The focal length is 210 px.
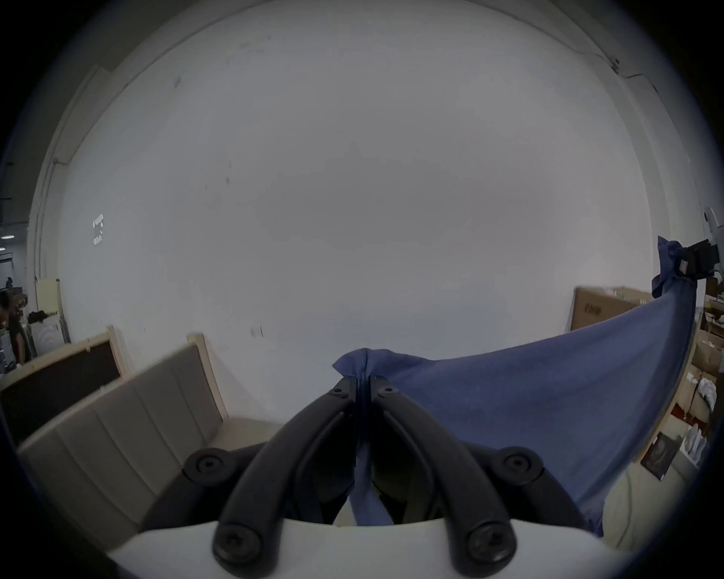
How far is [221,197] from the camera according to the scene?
61.3 centimetres

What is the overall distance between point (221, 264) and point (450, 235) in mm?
761

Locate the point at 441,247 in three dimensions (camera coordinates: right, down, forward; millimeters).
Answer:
(237, -128, 610)

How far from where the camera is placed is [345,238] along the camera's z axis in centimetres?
61.8

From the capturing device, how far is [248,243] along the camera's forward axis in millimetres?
630

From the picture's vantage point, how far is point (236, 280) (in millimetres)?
648

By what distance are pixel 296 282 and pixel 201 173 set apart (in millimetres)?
611

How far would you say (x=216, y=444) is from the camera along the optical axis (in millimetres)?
538

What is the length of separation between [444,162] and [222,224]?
2.528 ft

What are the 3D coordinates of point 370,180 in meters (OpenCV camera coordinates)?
(0.024, -0.330, 0.591)

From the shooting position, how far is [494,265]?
60.9 centimetres

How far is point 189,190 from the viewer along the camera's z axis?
612 mm

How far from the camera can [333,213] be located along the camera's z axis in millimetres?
609

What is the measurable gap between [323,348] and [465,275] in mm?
505

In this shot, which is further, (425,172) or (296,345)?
(296,345)

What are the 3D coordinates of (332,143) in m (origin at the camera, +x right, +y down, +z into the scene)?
(-0.097, -0.469, 0.578)

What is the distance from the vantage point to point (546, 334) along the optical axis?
635 millimetres

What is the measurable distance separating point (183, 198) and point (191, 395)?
0.76m

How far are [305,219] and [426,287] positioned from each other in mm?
420
